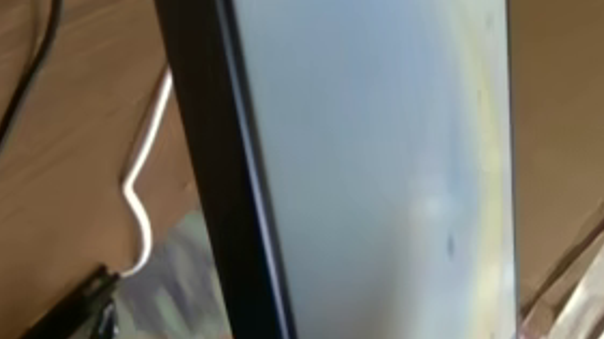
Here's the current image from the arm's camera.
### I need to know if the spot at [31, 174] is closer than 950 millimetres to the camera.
yes

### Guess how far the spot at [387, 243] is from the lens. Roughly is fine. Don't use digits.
eighty-six millimetres

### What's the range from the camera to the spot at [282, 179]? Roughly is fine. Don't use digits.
sixty-six millimetres

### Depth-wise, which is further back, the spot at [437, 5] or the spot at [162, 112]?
the spot at [162, 112]

